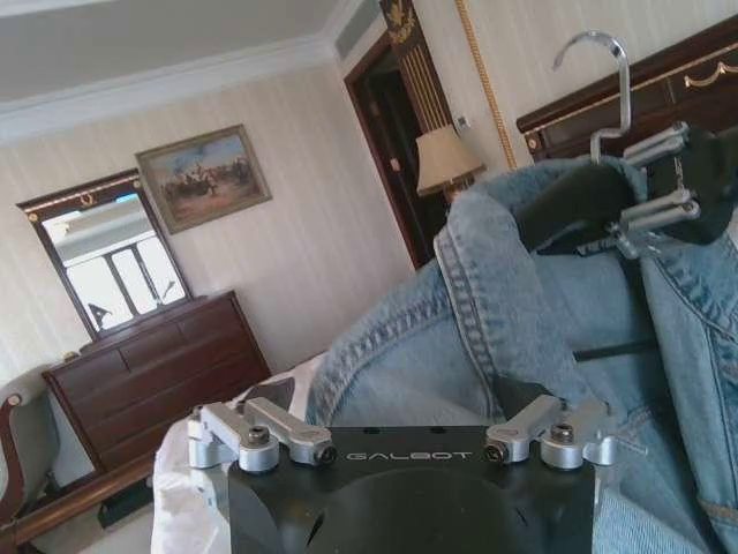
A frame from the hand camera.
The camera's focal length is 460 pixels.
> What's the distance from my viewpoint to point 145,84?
Approximately 311 cm.
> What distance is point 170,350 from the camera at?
Approximately 280 cm.
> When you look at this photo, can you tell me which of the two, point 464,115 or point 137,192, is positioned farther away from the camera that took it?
Point 137,192.
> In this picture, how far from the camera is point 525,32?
Approximately 211 cm.
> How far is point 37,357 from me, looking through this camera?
Approximately 287 cm.
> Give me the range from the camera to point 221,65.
Approximately 331 cm.
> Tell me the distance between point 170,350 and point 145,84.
Approximately 184 cm.
